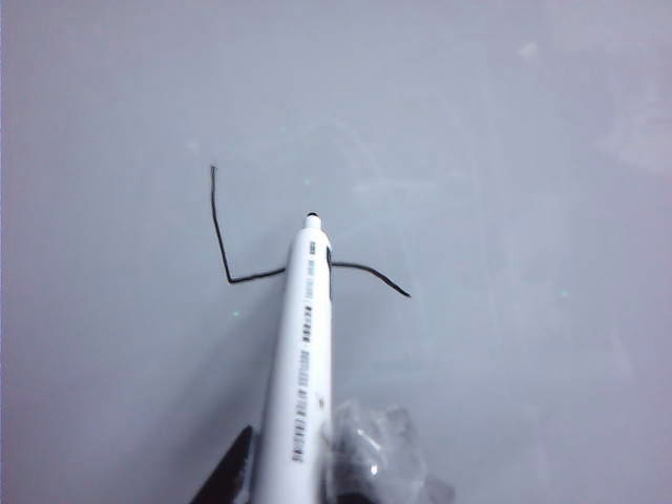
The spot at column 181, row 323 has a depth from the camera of 235 mm.
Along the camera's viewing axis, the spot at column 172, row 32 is 188 mm out.
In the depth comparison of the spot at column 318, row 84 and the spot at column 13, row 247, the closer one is the spot at column 318, row 84.
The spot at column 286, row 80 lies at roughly 184 mm from the camera.
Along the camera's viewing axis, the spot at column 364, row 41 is 174 mm out.
